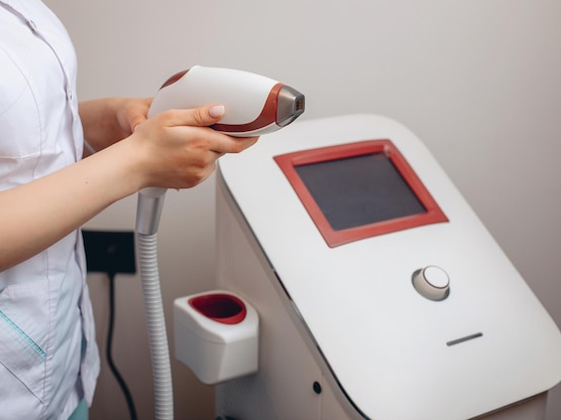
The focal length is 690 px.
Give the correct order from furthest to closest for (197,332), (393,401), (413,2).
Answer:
(413,2) > (197,332) > (393,401)

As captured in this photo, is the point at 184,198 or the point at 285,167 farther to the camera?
the point at 184,198

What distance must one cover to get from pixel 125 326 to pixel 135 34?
62 centimetres

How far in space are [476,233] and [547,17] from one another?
1.93 feet

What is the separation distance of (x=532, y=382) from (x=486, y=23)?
77cm

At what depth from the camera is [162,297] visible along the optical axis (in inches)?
58.1

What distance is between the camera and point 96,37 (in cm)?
128

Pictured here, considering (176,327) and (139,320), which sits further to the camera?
(139,320)

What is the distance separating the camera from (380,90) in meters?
1.41

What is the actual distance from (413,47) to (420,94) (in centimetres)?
10

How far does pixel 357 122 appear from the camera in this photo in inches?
46.2

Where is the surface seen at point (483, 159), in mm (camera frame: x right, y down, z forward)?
(438, -109, 1486)

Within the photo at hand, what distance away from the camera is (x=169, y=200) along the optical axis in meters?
1.41

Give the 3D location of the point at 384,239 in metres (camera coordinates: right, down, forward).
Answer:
(0.15, 0.04, 1.01)

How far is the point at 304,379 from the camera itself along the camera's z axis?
0.94 metres

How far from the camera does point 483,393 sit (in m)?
0.89

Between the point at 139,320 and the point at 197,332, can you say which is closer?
the point at 197,332

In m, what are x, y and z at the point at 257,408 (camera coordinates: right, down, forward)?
(-0.04, 0.31, 1.08)

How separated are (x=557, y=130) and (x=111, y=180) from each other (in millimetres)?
1078

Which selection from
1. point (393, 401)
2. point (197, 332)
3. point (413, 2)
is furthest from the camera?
point (413, 2)

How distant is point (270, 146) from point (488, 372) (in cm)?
46

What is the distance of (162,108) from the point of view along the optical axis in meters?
0.86

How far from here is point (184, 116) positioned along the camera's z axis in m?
0.77
